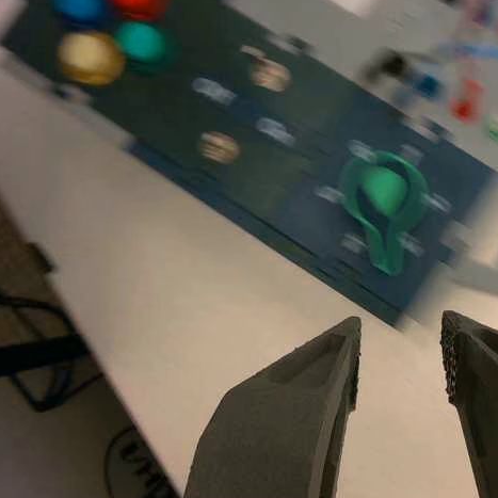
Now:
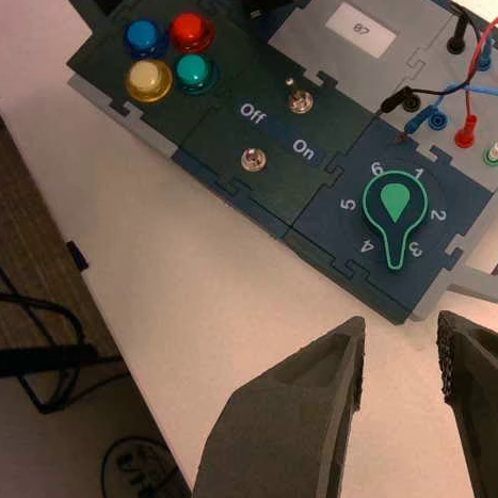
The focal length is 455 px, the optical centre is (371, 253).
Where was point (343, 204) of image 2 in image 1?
[324, 193]
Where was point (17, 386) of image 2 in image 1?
[9, 386]
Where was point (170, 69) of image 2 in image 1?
[115, 43]
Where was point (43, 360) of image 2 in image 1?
[34, 359]
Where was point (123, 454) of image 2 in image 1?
[127, 444]
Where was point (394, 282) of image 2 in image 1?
[384, 280]
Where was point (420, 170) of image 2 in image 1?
[413, 150]
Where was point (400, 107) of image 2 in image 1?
[385, 73]
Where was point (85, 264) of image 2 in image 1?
[50, 267]
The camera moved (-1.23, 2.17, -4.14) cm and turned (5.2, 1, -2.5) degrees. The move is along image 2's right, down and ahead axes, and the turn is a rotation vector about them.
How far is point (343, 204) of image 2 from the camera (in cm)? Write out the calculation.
Same point in image 1: (324, 193)
Lens distortion: small
Without the rotation = (324, 193) rotated by (-5.2, -1, 2.5) degrees = (318, 232)
Shift in y = 232 - 204 = 28 px
Pixels from centre = 232 - 253 = -21 px
Depth = (focal length · move down - pixels from centre · move ahead) / shift = (455 · 2.17 - (-21) · (-4.14)) / 28 = (987.35 - 86.94) / 28 = 900.41 / 28 = 32.2 cm
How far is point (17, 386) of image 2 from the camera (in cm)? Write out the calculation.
Same point in image 1: (9, 386)
Lens distortion: too large to triangulate
Depth by eye ≈ 54.0 cm
